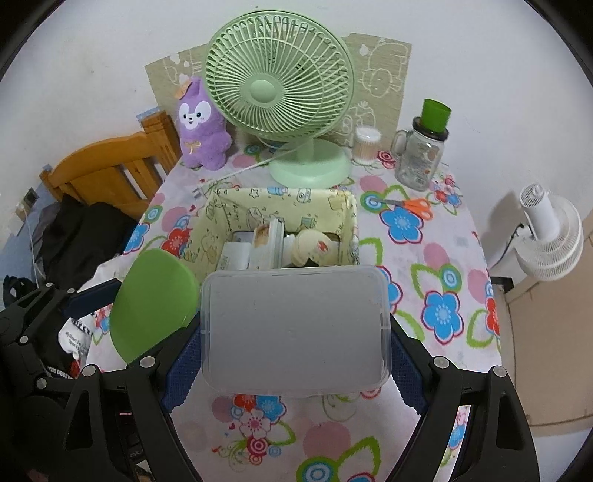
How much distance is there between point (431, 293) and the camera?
29.6 cm

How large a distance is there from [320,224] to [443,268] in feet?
0.72

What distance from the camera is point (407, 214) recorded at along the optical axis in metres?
0.38

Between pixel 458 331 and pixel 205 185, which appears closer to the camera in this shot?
pixel 458 331

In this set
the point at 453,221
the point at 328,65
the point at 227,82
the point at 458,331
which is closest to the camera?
the point at 328,65

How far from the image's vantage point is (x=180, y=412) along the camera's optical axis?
22.6cm

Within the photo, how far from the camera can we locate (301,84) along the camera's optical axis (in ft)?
0.70

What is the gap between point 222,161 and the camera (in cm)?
47.2

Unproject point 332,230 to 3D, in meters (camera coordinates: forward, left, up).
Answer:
(0.328, -0.055, 0.034)

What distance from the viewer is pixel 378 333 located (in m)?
0.09

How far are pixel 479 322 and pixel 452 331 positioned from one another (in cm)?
6.1

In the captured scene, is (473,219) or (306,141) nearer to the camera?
(306,141)

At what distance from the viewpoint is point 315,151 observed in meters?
0.45

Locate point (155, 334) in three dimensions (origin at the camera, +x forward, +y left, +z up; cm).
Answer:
(12.4, 9.2, -5.3)

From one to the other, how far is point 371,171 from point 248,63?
0.33 m

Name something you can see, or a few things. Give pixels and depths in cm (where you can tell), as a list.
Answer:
- frosted clear lid [295,332]
- yellow fabric box [237,208]: 31.7 cm

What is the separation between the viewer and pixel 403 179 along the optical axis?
41.0cm

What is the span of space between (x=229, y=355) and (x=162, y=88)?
0.62 metres
